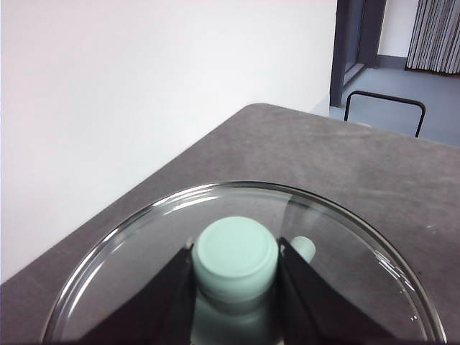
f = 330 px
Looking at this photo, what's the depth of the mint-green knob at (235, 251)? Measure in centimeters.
Estimated at 11 centimeters.
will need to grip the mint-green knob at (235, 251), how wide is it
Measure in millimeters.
Around 29 millimeters, I'd say.
